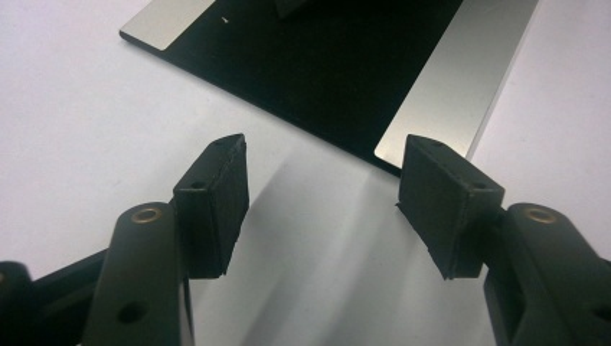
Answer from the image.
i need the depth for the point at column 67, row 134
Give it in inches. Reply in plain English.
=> Estimated at 5.0 inches.
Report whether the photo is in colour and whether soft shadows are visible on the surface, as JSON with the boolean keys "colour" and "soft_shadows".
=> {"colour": true, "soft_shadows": true}
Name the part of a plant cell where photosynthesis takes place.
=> the chloroplast
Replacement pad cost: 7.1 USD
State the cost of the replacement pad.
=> The replacement pad costs 7.1 USD.
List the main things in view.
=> gripper fingers, black panel with silver strips, pale tabletop
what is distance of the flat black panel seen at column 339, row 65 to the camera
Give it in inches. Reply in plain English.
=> It's roughly 5.3 inches from the lens.
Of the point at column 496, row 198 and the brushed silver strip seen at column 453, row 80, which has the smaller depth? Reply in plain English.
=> It's the point at column 496, row 198.
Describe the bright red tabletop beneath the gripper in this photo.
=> The tabletop isn't red; it's a plain white or pale grey surface.
